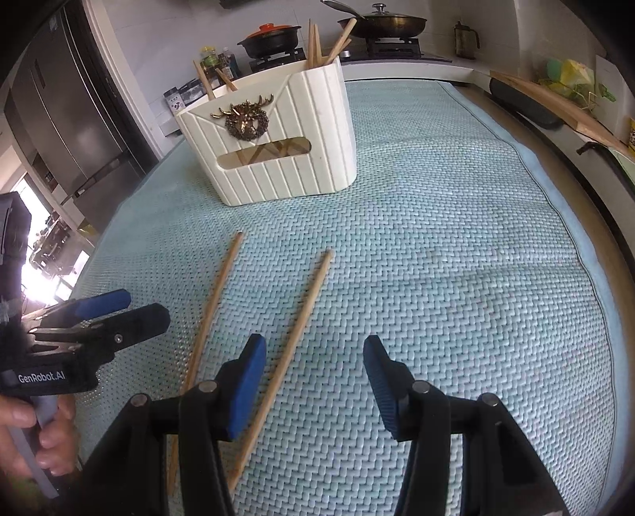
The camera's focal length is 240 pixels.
Input: How far is the surface at (310, 232) from me, looking through this camera? (Unit: inches) Return JSON.
Output: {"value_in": 8.1}
Input: Taking 4 inches as the threshold, is the surface at (297, 122) beyond it from the camera? Return JSON.
Output: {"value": true}
Input: Figure out whether the surface at (232, 436) or the surface at (419, 102) is nearer the camera. Return JSON.
Output: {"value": "surface at (232, 436)"}
Input: Measure how much further back the surface at (163, 275) is relative to the surface at (240, 303). (Unit: inches) Return JSON.
Output: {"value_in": 1.8}
Input: What distance separates the surface at (193, 262) from the camera? (Unit: inches) Return JSON.
Output: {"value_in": 9.0}
Input: Could you work out the distance between the surface at (163, 275) and the surface at (232, 436)? (Unit: inches) Return JSON.
Output: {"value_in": 8.8}
